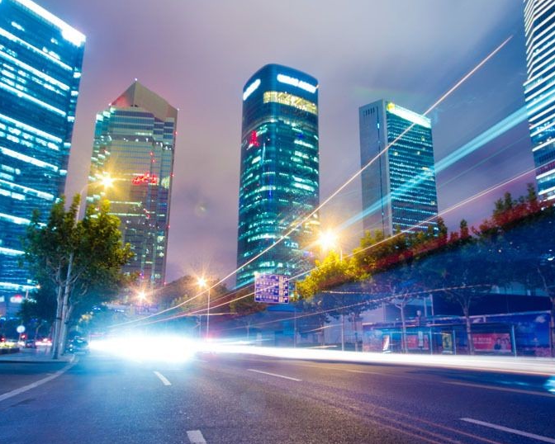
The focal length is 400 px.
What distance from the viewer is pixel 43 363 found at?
24.1 meters

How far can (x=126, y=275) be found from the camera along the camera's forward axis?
129 feet

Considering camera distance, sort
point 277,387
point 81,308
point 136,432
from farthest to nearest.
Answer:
point 81,308, point 277,387, point 136,432

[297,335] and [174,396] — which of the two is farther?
[297,335]

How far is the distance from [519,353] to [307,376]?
2598cm

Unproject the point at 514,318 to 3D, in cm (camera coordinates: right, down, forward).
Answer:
(2013, 824, 3401)

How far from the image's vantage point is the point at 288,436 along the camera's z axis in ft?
18.1

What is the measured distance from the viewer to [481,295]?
116ft

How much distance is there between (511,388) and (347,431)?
792 cm

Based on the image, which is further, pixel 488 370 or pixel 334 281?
pixel 334 281

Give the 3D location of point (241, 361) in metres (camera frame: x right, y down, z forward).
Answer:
(-2.21, 8.59, 24.82)

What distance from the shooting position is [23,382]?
41.9 feet

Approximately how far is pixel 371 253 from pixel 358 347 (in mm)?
14458

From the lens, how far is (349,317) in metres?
53.7

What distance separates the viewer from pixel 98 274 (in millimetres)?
32898

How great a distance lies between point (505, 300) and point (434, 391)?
36875mm

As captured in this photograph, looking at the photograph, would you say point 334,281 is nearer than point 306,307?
Yes

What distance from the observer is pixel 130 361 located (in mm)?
25644

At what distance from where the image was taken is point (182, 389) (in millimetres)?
10133

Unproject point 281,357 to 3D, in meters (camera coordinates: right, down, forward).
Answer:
(0.34, 11.78, 34.84)

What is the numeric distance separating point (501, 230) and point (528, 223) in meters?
1.98

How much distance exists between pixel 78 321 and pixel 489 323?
58794mm

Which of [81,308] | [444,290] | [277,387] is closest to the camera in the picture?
[277,387]
